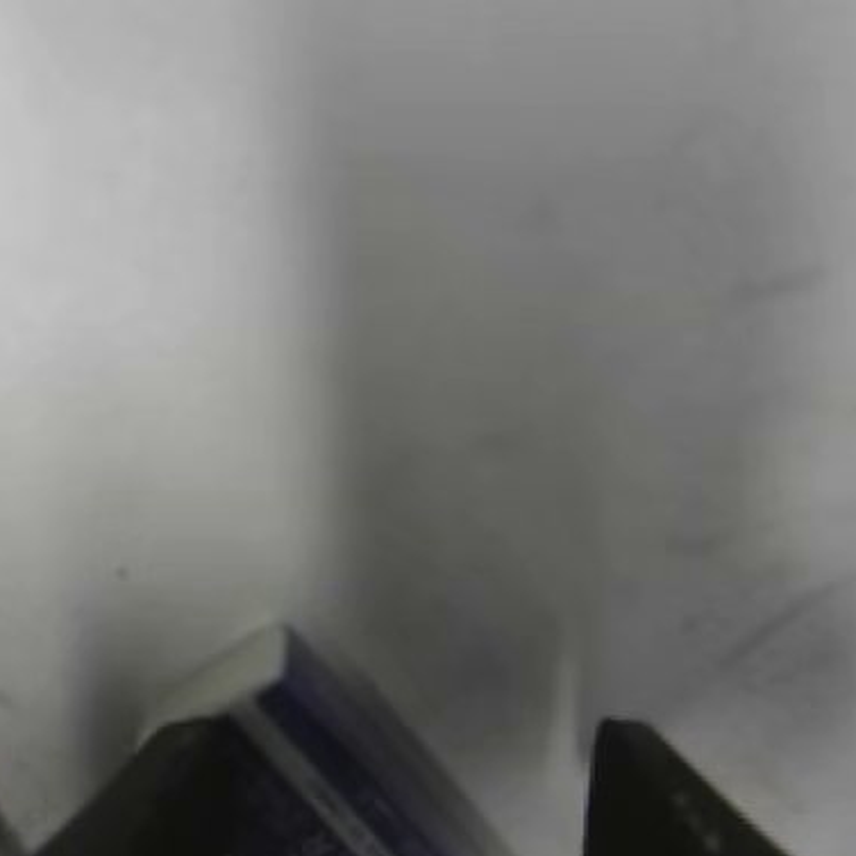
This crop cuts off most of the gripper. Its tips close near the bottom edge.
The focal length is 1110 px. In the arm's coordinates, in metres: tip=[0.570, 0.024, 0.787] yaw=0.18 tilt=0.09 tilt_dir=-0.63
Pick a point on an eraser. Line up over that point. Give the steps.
Eraser: pixel (364, 852)
Going straight down, the gripper lands at: (396, 798)
Offset right in the picture ≈ -0.003 m
Offset up in the picture ≈ -0.008 m
Picture right, in the arm's axes = (cos(yaw), sin(yaw)) = (cos(0.18), sin(0.18)) = (0.984, 0.179)
Picture up, in the arm's axes = (-sin(yaw), cos(yaw)) = (-0.179, 0.984)
Move = offset right · picture right + offset up · picture up = -0.003 · (0.984, 0.179) + (-0.008) · (-0.179, 0.984) = (-0.002, -0.008) m
Target = tip + move = (0.570, 0.024) + (-0.002, -0.008) = (0.568, 0.016) m
Length of the move = √((-0.002)² + (-0.008)²) = 0.008 m
Lined up before the move (within 0.02 m)? 0.008 < 0.02, so yes
